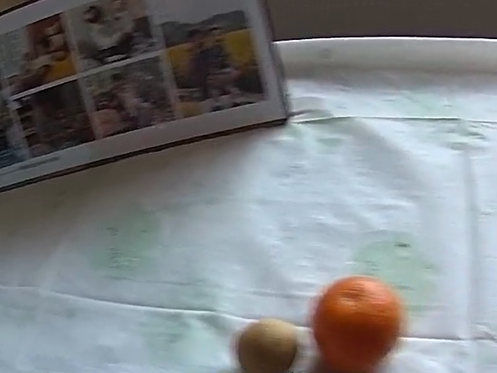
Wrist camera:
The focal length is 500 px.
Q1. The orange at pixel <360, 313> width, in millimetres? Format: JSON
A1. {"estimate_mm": 38}

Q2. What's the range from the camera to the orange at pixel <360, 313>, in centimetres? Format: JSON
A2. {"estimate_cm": 17.7}

